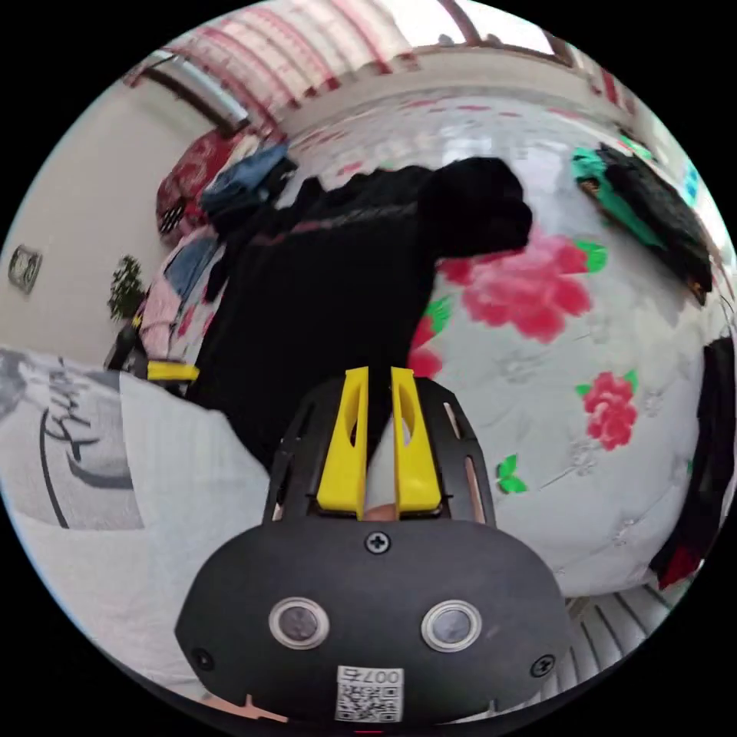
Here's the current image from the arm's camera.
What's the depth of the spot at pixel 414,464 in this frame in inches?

2.7 inches

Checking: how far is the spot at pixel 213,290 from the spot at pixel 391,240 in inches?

22.5 inches

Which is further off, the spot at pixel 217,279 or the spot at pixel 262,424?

the spot at pixel 217,279

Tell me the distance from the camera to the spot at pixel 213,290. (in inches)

21.0 inches

